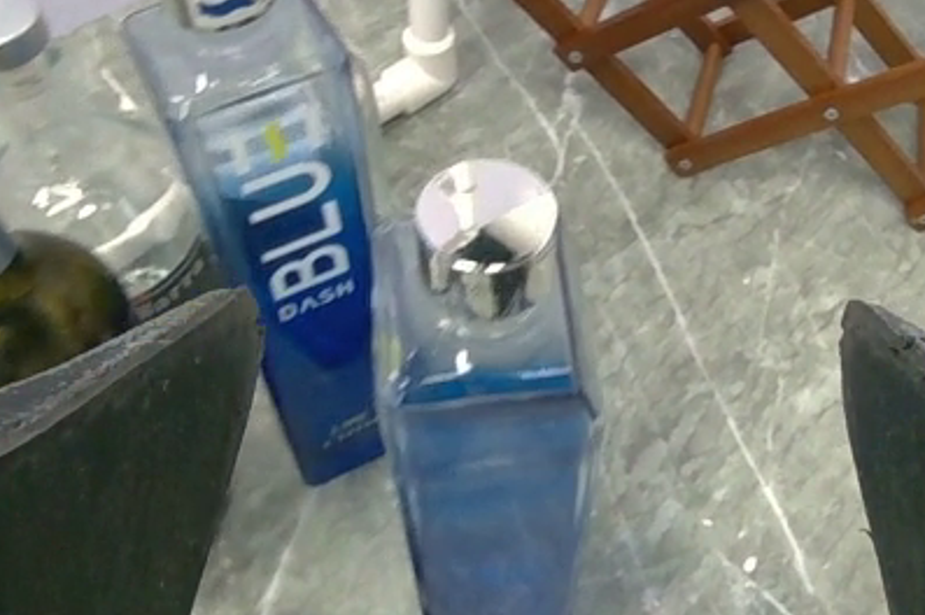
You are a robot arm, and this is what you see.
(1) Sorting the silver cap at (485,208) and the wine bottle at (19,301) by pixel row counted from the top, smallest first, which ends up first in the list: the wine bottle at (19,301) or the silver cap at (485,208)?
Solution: The silver cap
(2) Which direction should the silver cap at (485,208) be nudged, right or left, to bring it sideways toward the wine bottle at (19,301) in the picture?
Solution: Left
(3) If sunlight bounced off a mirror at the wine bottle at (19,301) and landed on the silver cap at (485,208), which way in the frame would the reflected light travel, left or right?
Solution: Right
